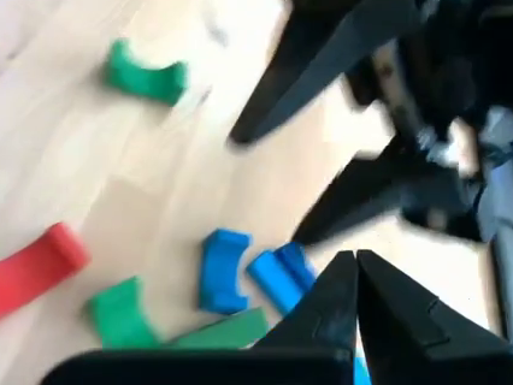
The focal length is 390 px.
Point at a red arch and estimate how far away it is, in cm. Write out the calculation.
Position in the image: (18, 274)
Opposite edges: (9, 256), (32, 301)
Apparent size = √((32 − 9)² + (301 − 256)²) = 51 px
Physical size ≈ 3.0 cm
Depth = focal length × physical size / apparent size = 390 × 3.0 / 51 = 22.9 cm
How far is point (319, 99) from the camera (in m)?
0.507
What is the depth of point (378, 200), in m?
0.171
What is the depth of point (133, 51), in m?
0.356
